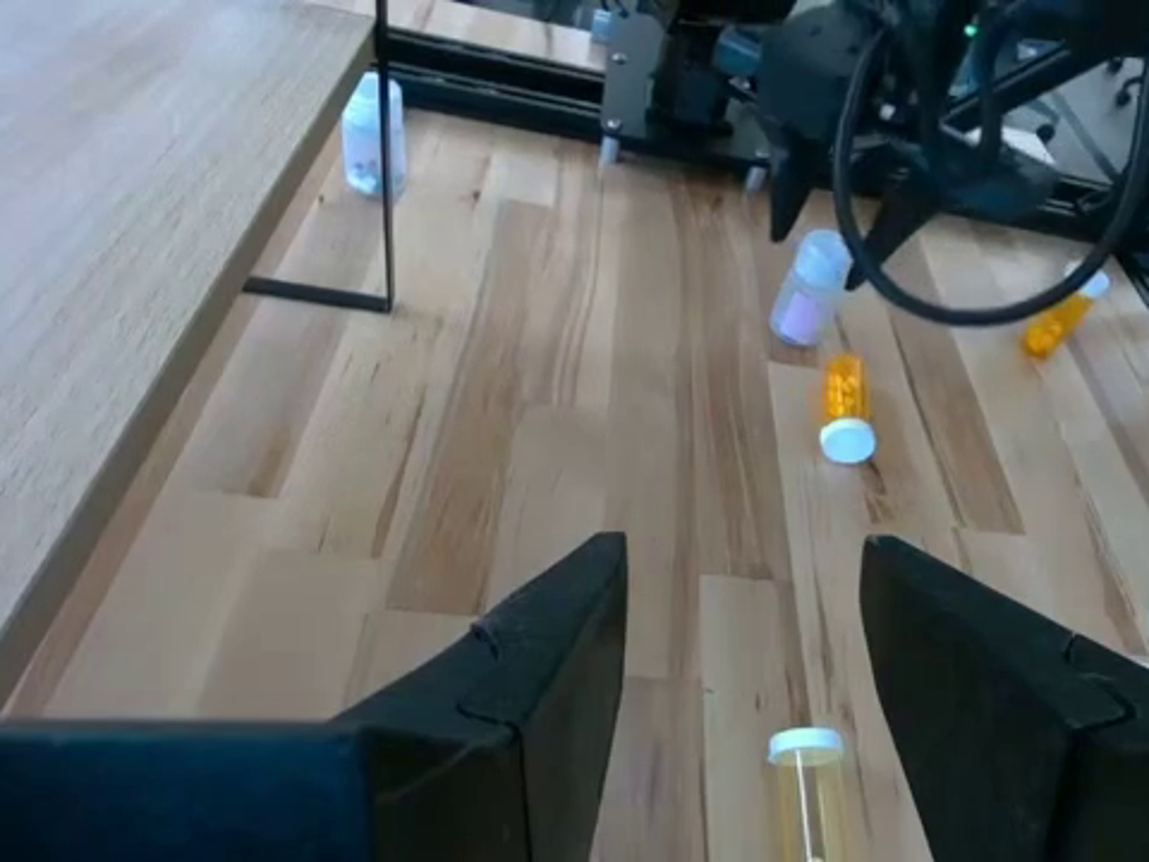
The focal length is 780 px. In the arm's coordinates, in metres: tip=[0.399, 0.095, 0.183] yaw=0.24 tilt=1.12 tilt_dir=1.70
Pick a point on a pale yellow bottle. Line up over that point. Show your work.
Pale yellow bottle: pixel (807, 753)
Going straight down, the gripper lands: below the image
Offset right in the image ≈ 0.070 m
Offset up in the image ≈ 0.047 m
Image right, in the arm's axes = (cos(yaw), sin(yaw)) = (cos(0.24), sin(0.24)) = (0.971, 0.238)
Image up, in the arm's axes = (-sin(yaw), cos(yaw)) = (-0.238, 0.971)
Move = offset right × image right + offset up × image up = 0.070 × (0.971, 0.238) + 0.047 × (-0.238, 0.971) = (0.057, 0.062) m
New position = tip + move = (0.399, 0.095) + (0.057, 0.062) = (0.456, 0.157) m
Length of the move = √(0.057² + 0.062²) = 0.084 m
Lined up before the move (within 0.02 m)? 0.084 ≥ 0.02, so no
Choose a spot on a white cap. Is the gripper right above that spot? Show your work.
White cap: pixel (850, 441)
Going straight down, the gripper lands: below the image
Offset right in the image ≈ 0.110 m
Offset up in the image ≈ 0.206 m
Image right, in the arm's axes = (cos(yaw), sin(yaw)) = (cos(0.24), sin(0.24)) = (0.971, 0.238)
Image up, in the arm's axes = (-sin(yaw), cos(yaw)) = (-0.238, 0.971)
Move = offset right × image right + offset up × image up = 0.110 × (0.971, 0.238) + 0.206 × (-0.238, 0.971) = (0.058, 0.226) m
New position = tip + move = (0.399, 0.095) + (0.058, 0.226) = (0.457, 0.321) m
Length of the move = √(0.058² + 0.226²) = 0.233 m
Lined up (within 0.02 m)? 0.233 ≥ 0.02, so no
